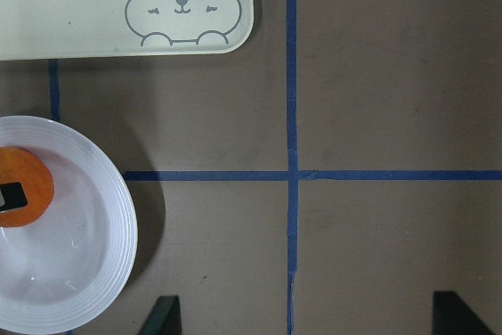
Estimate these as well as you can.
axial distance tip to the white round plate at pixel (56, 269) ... 10.3 inches
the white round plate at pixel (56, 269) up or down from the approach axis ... down
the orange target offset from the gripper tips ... 10.3 inches to the left / 1.1 inches up / 9.1 inches forward
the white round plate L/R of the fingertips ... left
